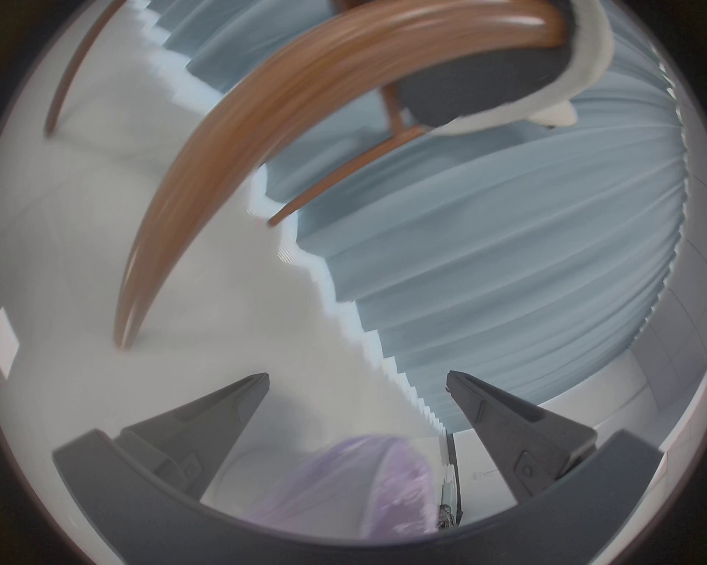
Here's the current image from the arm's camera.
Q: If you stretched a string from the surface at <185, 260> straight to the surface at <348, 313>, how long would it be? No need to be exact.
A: Straight-line distance, the surface at <185, 260> to the surface at <348, 313>: 56cm.
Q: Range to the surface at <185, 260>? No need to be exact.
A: From where the picture was taken, the surface at <185, 260> is about 25cm away.
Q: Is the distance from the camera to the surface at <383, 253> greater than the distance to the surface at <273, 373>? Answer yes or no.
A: yes
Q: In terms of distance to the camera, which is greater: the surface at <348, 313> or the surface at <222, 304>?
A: For the surface at <348, 313> versus the surface at <222, 304>, the deeper object is the surface at <348, 313>.
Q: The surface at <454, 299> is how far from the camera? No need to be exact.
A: Along the camera's viewing axis, the surface at <454, 299> is 58cm out.
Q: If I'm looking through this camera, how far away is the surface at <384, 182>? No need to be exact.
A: The range from the camera to the surface at <384, 182> is 43cm.
